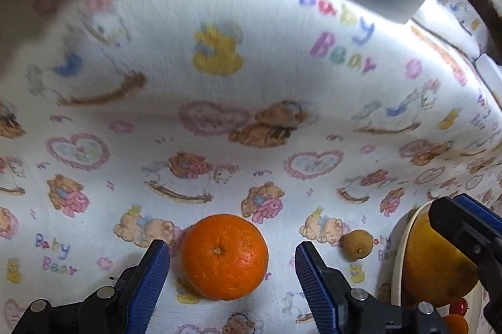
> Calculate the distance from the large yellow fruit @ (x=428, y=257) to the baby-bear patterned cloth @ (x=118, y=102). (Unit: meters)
~0.212 meters
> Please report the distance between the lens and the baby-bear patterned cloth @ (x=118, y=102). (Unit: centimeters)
Maybe 8.2 centimeters.
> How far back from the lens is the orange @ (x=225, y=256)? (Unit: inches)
Maybe 4.8 inches.
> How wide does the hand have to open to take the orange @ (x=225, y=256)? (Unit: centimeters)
Best guess: 4.6 centimeters.
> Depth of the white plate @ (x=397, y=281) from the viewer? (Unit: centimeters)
Depth: 14.7 centimeters.
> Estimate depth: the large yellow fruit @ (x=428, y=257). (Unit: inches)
Approximately 5.2 inches.
